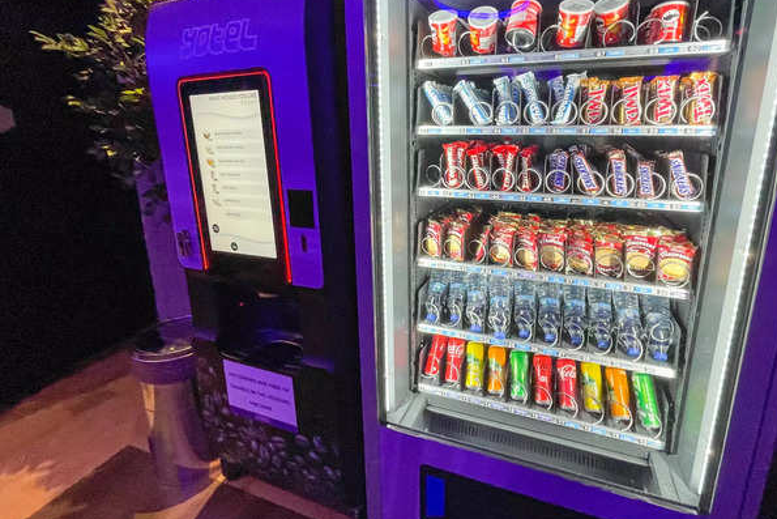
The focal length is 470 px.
Operator: The bottled drink near (658, 326) is how far from the metal trash bin near (173, 412)?
Robot: 1.75 meters
Operator: At what distance from the camera does the self-service kiosk appear?
Robot: 1.37 meters
Operator: If I'm looking through this camera, how far away is the red can near (542, 381)?
Robot: 1.41 meters
Operator: Report the depth value at the bottled drink near (658, 326).
Robot: 1.31 meters
